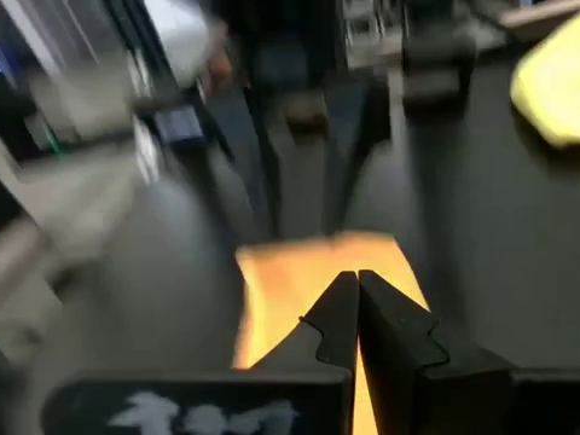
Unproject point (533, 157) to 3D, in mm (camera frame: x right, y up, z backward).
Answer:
(192, 47, -295)

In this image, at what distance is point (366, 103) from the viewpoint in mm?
189

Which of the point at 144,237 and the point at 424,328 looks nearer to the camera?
the point at 424,328

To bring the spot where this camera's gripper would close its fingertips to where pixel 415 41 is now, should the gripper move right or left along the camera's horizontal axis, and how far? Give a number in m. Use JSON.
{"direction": "right", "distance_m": 0.042}

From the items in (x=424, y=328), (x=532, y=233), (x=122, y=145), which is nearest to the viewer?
(x=424, y=328)

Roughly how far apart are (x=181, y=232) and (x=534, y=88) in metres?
0.330

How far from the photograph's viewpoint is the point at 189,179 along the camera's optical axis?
43.2 centimetres

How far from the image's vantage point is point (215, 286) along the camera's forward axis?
284 millimetres

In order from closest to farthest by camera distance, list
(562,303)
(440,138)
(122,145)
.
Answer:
1. (562,303)
2. (440,138)
3. (122,145)

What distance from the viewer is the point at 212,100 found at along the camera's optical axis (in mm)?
208

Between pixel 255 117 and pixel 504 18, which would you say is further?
pixel 504 18

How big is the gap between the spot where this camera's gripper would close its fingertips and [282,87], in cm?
13.7

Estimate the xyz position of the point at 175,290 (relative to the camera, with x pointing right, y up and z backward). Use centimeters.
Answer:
(-8.3, -5.4, -29.3)

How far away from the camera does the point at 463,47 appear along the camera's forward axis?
18.2cm

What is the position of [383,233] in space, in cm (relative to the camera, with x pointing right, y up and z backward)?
(6.7, -1.2, -27.7)

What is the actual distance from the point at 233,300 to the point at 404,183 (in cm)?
16.4

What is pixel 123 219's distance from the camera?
39.9 cm

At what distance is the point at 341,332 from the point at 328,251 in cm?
19.8

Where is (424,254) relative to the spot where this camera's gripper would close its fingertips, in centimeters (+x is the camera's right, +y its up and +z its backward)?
(7.0, -0.5, -14.2)

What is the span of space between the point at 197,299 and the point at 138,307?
0.154 ft

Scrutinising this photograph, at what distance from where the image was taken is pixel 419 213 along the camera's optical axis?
0.927ft

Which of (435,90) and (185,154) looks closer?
(435,90)

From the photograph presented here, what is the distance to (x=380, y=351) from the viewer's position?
0.077m

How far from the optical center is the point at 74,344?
0.278m

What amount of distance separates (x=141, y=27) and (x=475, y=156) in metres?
0.424

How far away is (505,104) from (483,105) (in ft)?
0.065

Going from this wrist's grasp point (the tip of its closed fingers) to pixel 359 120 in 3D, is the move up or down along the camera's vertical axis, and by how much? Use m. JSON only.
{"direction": "up", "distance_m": 0.067}
